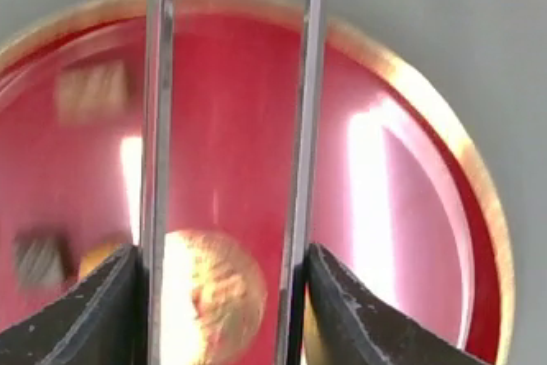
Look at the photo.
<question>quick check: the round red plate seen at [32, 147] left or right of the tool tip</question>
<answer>left</answer>
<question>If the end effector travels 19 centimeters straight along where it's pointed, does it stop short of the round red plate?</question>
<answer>no</answer>
